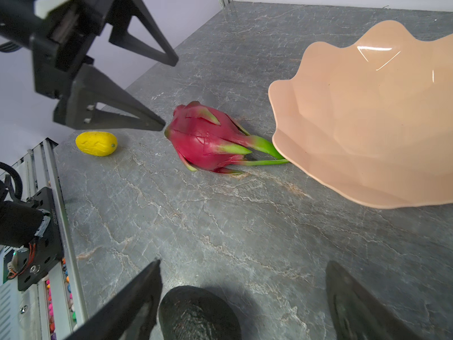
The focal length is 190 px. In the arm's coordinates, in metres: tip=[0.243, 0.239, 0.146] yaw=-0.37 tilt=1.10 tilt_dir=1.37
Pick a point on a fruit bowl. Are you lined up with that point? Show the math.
Fruit bowl: at (393, 109)
Where the gripper would land, going straight down: (280, 288)
Gap right in the image ≈ 0.178 m
Gap up in the image ≈ 0.189 m
Image right, in the arm's axes = (cos(yaw), sin(yaw)) = (cos(-0.37), sin(-0.37)) = (0.932, -0.362)
Image up, in the arm's axes = (-sin(yaw), cos(yaw)) = (0.362, 0.932)
Move = gap right × image right + gap up × image up = 0.178 × (0.932, -0.362) + 0.189 × (0.362, 0.932) = (0.234, 0.112) m
Goal = tip + move = (0.243, 0.239) + (0.234, 0.112) = (0.477, 0.351) m
Distance to move = √(0.234² + 0.112²) = 0.259 m
Lined up (within 0.02 m)? 0.259 ≥ 0.02, so no
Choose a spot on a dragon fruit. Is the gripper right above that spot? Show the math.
Dragon fruit: at (210, 140)
Where the gripper would land, going straight down: (280, 288)
Gap right in the image ≈ -0.062 m
Gap up in the image ≈ 0.151 m
Image right, in the arm's axes = (cos(yaw), sin(yaw)) = (cos(-0.37), sin(-0.37)) = (0.932, -0.362)
Image up, in the arm's axes = (-sin(yaw), cos(yaw)) = (0.362, 0.932)
Move = gap right × image right + gap up × image up = -0.062 × (0.932, -0.362) + 0.151 × (0.362, 0.932) = (-0.003, 0.163) m
Goal = tip + move = (0.243, 0.239) + (-0.003, 0.163) = (0.240, 0.402) m
Distance to move = √((-0.003)² + 0.163²) = 0.163 m
Lined up (within 0.02 m)? 0.163 ≥ 0.02, so no
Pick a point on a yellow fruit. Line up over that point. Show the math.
Yellow fruit: at (97, 143)
Where the gripper would land, going straight down: (280, 288)
Gap right in the image ≈ -0.337 m
Gap up in the image ≈ 0.240 m
Image right, in the arm's axes = (cos(yaw), sin(yaw)) = (cos(-0.37), sin(-0.37)) = (0.932, -0.362)
Image up, in the arm's axes = (-sin(yaw), cos(yaw)) = (0.362, 0.932)
Move = gap right × image right + gap up × image up = -0.337 × (0.932, -0.362) + 0.240 × (0.362, 0.932) = (-0.227, 0.346) m
Goal = tip + move = (0.243, 0.239) + (-0.227, 0.346) = (0.016, 0.585) m
Distance to move = √((-0.227)² + 0.346²) = 0.414 m
Lined up to begin with (within 0.02 m)? 0.414 ≥ 0.02, so no
